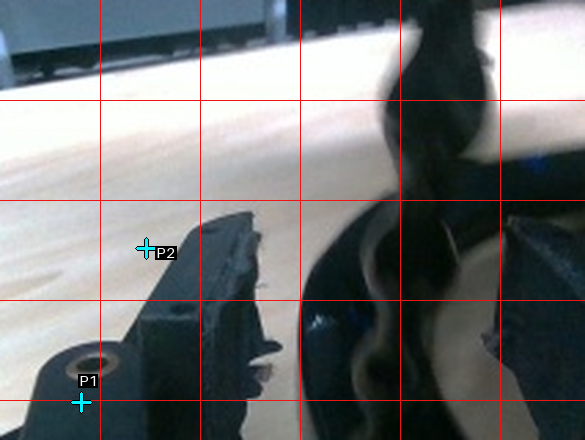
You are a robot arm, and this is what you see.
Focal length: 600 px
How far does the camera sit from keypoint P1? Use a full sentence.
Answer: Keypoint P1 appears at a camera distance of 6.5 cm.
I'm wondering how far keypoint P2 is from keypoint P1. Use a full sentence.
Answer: Measured point to point, keypoint P1 and keypoint P2 are 17.6 cm apart.
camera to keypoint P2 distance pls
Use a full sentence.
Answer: Keypoint P2 lies at roughly 23.7 cm from the camera.
